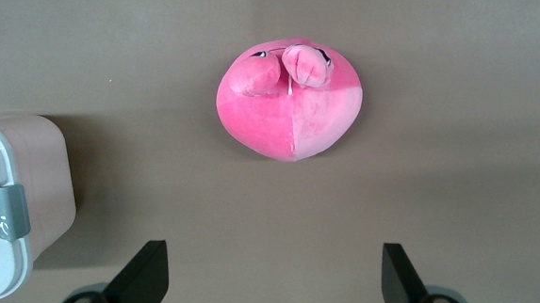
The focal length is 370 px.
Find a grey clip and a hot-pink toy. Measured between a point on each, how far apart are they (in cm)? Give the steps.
Grey clip: at (14, 222), depth ≈ 41.8 cm
Hot-pink toy: at (288, 95), depth ≈ 40.0 cm
Offset in the image plane ≈ 35.0 cm
Depth offset = 41.8 - 40.0 = 1.8 cm
Distance = sqrt(offset in the image plane^2 + depth offset^2) = sqrt(35.0^2 + 1.8^2) = 35.0 cm
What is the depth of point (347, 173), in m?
0.567
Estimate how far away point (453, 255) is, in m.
0.588
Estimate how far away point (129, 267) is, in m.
0.127
